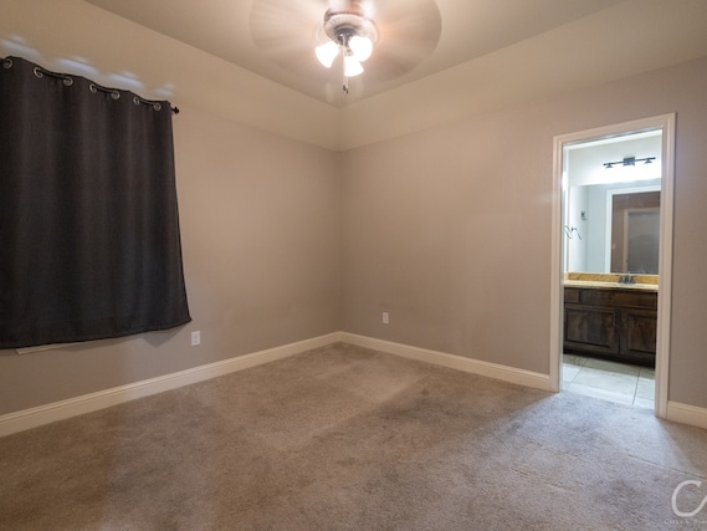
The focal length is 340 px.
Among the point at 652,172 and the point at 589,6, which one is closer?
the point at 589,6

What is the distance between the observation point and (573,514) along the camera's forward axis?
1485mm

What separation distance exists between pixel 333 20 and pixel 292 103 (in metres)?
1.52

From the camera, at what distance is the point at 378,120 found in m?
3.65

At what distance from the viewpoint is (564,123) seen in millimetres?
2620

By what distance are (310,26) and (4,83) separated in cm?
187

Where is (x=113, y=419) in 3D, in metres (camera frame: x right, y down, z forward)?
(-1.63, 1.05, 2.38)

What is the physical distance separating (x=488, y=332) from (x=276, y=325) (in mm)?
2129

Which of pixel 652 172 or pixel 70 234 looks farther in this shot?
pixel 652 172

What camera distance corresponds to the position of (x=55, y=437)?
216 cm

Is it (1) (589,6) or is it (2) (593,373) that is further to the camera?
(2) (593,373)

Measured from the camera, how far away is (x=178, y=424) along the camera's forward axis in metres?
2.31

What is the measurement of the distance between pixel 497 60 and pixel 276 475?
3238 mm

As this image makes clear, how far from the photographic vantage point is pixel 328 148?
410 centimetres

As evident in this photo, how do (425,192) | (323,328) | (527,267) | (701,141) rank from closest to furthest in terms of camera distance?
(701,141) → (527,267) → (425,192) → (323,328)

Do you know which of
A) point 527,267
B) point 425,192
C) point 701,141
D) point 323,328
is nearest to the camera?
point 701,141

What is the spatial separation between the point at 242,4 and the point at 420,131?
6.17 ft

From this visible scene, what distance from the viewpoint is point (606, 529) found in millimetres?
1400

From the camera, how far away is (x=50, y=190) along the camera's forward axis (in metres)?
2.22

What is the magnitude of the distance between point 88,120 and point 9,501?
2.19m

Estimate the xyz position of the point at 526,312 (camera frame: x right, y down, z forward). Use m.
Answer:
(1.46, 0.40, 2.87)

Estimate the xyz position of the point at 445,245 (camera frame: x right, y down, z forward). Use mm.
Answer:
(907, -195, 3353)

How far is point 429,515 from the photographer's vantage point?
4.89 feet
